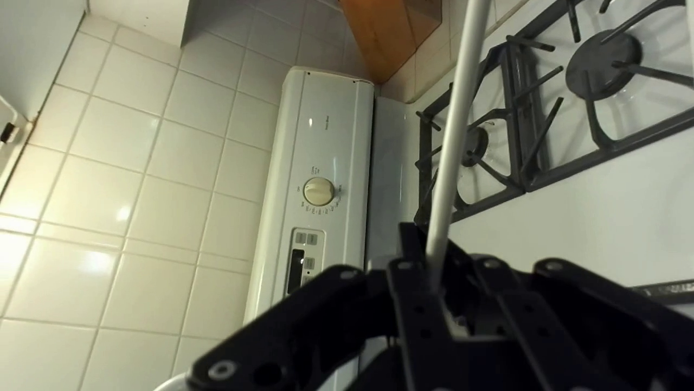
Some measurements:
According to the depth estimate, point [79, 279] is 57.0 centimetres from the camera.
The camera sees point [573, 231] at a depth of 44.5 centimetres.
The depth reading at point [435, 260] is 13.7 centimetres.
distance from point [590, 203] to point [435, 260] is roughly 37.6 centimetres
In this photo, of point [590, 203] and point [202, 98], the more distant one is point [202, 98].
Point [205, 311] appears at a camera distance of 63.9 centimetres.
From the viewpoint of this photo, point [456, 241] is 62.4 centimetres away.
